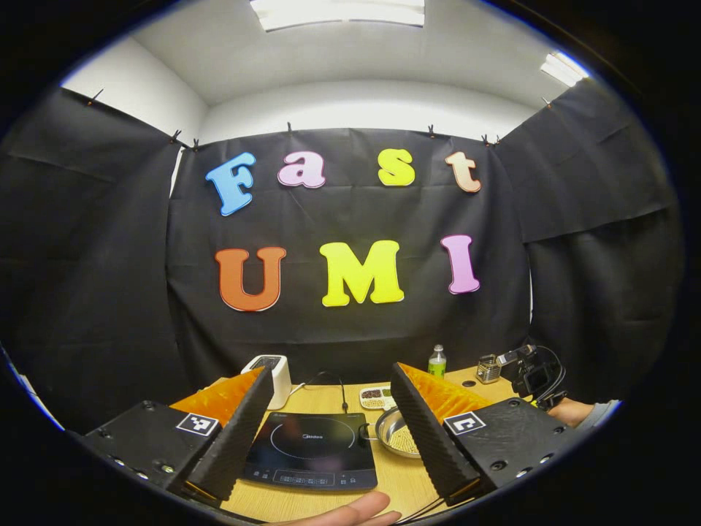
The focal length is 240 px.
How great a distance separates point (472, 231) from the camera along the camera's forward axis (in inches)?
38.68

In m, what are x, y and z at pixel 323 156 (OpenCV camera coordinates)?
(-0.124, -0.593, 1.033)

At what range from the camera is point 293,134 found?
1.057 metres

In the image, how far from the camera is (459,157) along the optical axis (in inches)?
42.47

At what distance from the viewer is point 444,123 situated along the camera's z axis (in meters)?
1.232

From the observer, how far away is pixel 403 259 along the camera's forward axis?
3.227 feet

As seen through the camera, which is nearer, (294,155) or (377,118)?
(294,155)

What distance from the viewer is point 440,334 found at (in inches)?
34.96

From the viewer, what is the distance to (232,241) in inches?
35.89

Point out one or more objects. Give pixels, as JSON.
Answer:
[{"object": "pot", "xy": [399, 432]}, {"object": "cooktop", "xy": [311, 449]}, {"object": "ceiling lights", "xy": [339, 11]}]

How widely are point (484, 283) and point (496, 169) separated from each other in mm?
763

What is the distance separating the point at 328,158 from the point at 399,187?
37.9 centimetres

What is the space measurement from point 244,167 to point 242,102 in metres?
1.288

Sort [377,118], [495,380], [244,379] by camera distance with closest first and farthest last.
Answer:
1. [244,379]
2. [495,380]
3. [377,118]

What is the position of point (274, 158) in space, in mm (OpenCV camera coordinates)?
(-373, -598, 1014)

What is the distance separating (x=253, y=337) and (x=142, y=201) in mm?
852

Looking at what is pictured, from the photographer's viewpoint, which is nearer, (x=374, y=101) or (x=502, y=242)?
(x=502, y=242)

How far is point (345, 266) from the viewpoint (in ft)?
3.140
